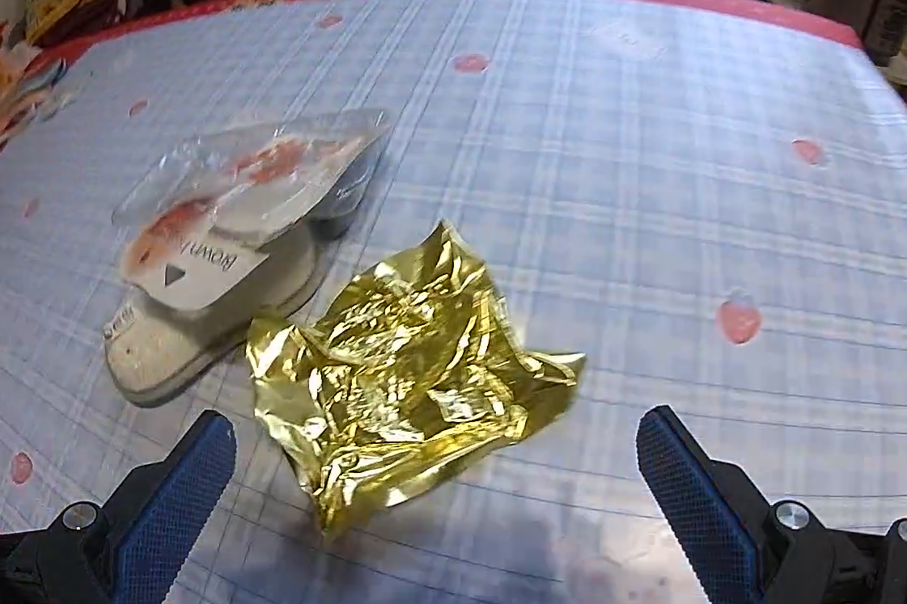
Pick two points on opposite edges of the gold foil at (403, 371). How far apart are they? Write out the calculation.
Physical size ≈ 12.0 cm
Endpoints: (276, 441), (508, 314)
Size in pixels = sqrt((508 - 276)^2 + (441 - 314)^2) = 264 px
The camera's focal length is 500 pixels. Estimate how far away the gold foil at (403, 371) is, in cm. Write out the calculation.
Distance from the camera = focal length * physical size / size in pixels = 500 * 12.0 / 264 = 22.7 cm
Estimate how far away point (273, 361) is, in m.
0.217
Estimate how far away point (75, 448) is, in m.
0.245
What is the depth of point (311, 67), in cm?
41.1
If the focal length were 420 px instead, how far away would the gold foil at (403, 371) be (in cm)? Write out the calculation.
Distance from the camera = focal length * physical size / size in pixels = 420 * 12.0 / 264 = 19.1 cm
